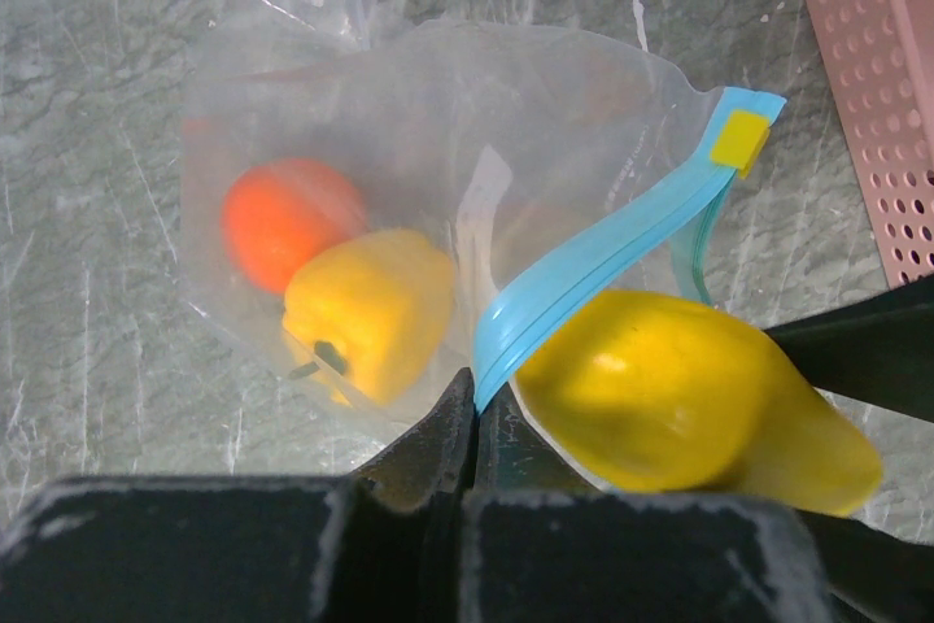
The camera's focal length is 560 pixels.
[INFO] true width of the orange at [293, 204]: 7.5 centimeters
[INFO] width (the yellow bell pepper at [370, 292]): 8.0 centimeters
